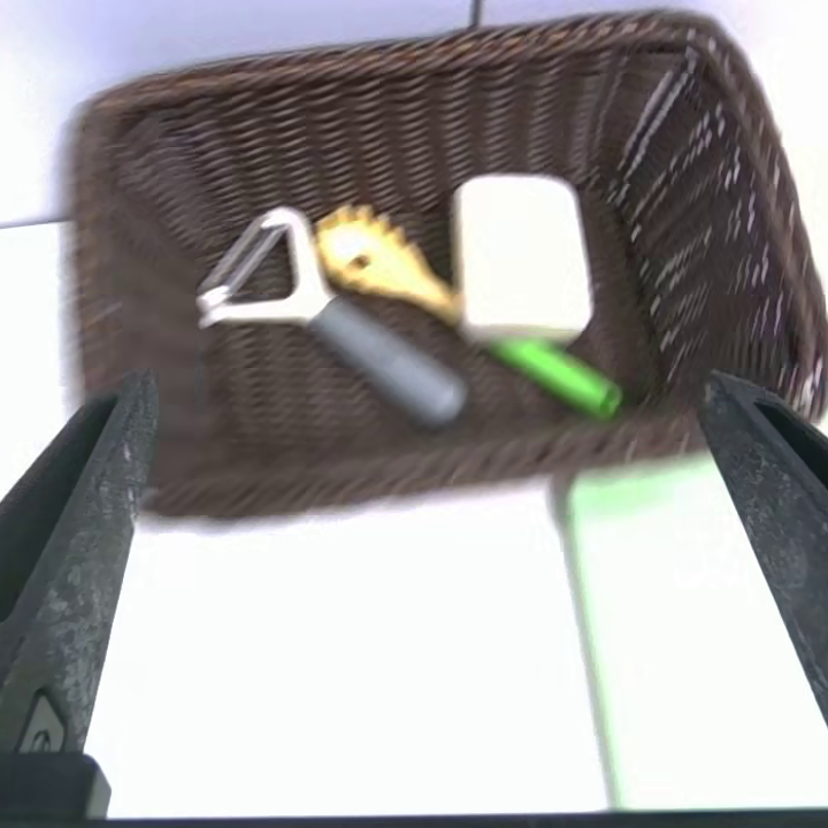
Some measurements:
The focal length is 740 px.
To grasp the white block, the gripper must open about 7 cm.
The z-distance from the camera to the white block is 37 cm.
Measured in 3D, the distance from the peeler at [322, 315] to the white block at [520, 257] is 10 cm.
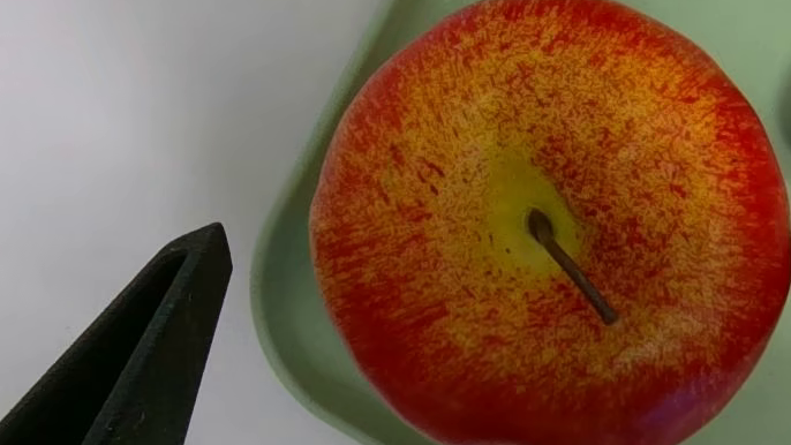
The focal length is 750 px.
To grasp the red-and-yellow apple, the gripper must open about 7 cm.
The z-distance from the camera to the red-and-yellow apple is 11 cm.
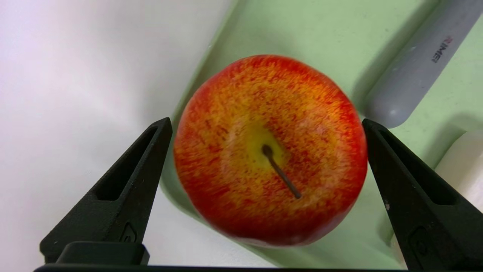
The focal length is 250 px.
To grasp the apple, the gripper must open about 7 cm.
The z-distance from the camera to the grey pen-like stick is 12 cm.
